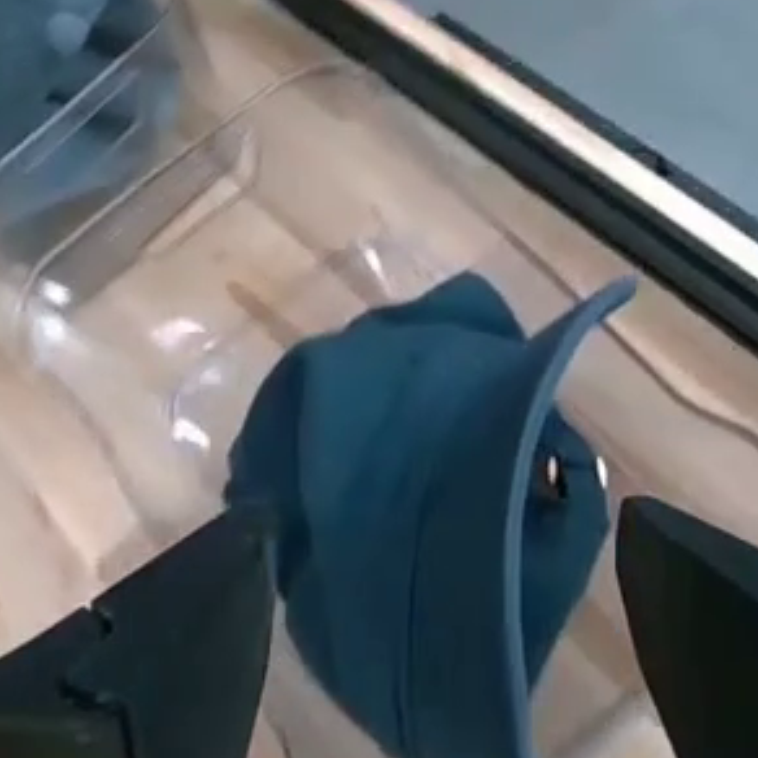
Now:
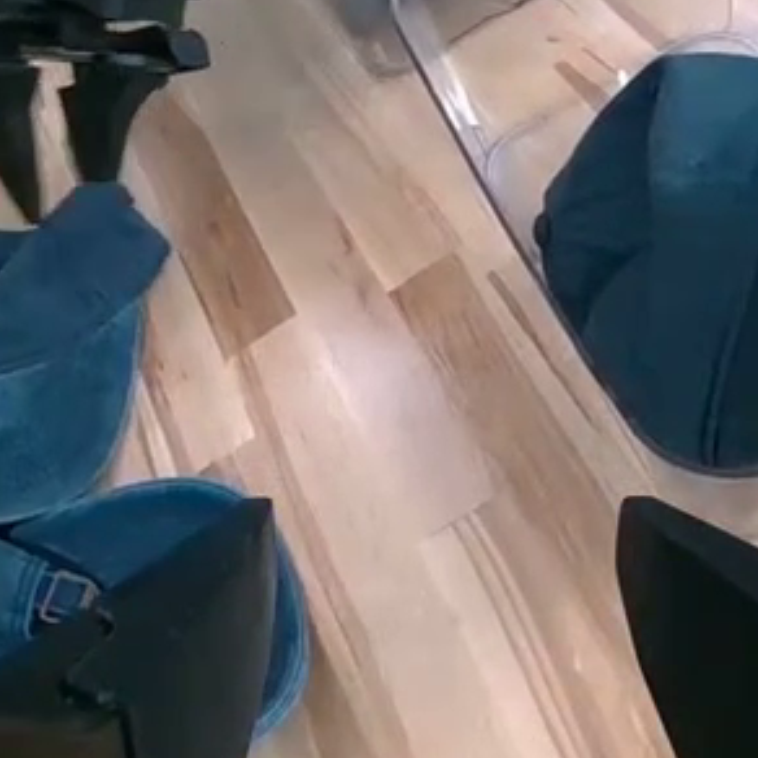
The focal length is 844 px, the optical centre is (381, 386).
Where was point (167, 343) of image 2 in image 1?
out of view
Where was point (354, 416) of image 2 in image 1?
hidden
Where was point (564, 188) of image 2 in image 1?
[242, 461]
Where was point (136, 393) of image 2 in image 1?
out of view
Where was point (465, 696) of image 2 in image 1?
out of view
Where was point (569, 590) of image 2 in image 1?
out of view
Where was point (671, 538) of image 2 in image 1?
on the gripper
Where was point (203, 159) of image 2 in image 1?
out of view
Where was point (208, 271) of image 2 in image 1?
out of view
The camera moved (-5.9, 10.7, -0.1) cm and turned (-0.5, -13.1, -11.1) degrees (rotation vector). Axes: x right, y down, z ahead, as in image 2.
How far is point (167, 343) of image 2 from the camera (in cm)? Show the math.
Match in image 1: out of view, so can't triangulate
Depth: about 44.1 cm
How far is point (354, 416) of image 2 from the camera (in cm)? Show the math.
Match in image 1: hidden, so can't triangulate
Depth: about 38.6 cm
